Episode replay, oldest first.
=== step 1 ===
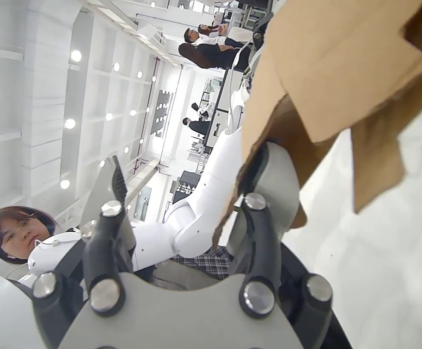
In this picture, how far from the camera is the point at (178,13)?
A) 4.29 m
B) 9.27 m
A

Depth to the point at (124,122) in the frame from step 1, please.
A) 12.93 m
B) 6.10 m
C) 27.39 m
B

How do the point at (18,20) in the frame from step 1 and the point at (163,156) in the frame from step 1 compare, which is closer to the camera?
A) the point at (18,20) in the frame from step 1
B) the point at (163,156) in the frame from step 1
A

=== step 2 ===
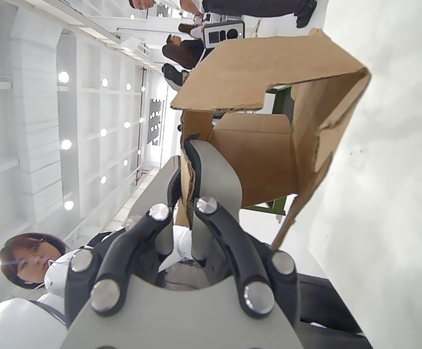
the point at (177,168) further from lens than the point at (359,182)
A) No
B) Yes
A

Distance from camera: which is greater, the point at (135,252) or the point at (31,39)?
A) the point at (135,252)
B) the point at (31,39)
B

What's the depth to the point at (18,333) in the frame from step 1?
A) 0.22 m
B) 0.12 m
A

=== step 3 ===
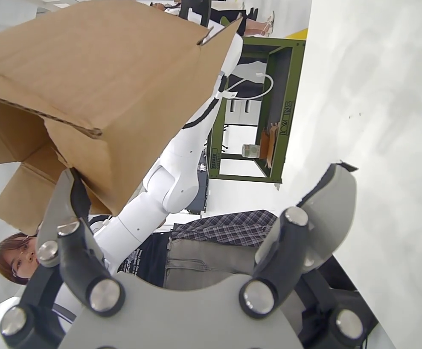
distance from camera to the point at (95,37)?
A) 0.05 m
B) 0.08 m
B

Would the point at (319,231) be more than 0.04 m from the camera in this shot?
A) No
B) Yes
B

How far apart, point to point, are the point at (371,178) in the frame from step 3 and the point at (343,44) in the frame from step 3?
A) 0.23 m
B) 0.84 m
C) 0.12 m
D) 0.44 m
A

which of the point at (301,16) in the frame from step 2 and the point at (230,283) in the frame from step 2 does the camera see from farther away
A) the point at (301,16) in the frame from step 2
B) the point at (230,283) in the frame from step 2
A

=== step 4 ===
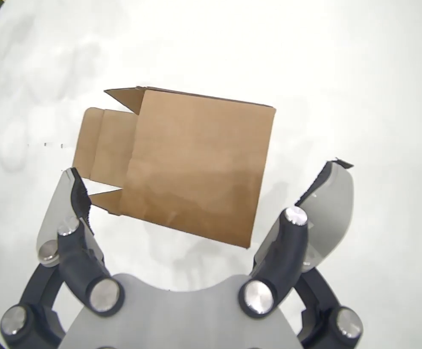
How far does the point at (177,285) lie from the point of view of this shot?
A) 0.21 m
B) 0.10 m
A

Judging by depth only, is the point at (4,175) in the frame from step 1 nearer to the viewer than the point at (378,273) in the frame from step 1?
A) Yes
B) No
B

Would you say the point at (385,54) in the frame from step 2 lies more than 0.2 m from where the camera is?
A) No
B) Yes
B

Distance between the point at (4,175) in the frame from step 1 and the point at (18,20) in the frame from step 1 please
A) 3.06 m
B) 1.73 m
A

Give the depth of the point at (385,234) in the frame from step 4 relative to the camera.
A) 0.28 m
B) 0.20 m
B

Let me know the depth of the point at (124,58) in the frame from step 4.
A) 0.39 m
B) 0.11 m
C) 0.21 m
C

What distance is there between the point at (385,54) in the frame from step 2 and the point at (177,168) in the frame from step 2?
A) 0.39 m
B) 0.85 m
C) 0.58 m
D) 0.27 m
A

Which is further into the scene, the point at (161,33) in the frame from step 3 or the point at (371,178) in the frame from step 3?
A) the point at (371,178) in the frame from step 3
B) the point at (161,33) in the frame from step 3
A

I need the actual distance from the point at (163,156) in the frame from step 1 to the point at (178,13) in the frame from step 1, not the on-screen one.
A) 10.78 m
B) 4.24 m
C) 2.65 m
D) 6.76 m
B

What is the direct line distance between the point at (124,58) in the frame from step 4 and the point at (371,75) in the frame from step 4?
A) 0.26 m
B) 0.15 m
A

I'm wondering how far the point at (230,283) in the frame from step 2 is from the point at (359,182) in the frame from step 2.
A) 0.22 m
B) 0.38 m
B

